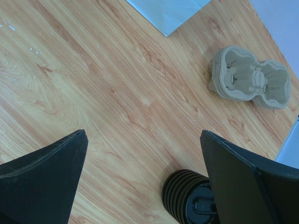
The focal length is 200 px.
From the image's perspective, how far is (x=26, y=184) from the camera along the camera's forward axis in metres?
0.073

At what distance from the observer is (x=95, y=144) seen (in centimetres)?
33.4

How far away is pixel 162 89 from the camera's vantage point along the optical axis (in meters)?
0.396

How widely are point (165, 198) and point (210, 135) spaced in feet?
0.862

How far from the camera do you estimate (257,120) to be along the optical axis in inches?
19.97

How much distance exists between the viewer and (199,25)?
0.448 m

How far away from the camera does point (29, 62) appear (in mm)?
299

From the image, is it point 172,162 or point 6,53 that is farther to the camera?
point 172,162

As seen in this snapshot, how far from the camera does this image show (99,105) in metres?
0.341

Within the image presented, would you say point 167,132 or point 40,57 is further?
point 167,132

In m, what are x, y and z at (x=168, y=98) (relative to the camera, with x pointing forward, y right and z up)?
(0.401, 0.039, 0.028)

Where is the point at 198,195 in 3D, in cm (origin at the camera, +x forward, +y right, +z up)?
(32.5, 7.8, -13.4)

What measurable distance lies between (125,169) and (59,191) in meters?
0.259

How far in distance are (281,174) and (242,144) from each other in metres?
0.452

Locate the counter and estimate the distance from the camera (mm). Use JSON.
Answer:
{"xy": [88, 70], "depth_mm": 337}

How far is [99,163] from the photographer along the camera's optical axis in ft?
1.098

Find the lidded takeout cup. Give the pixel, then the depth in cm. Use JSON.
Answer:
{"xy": [184, 198], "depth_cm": 30.6}

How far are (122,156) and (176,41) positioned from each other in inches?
10.07
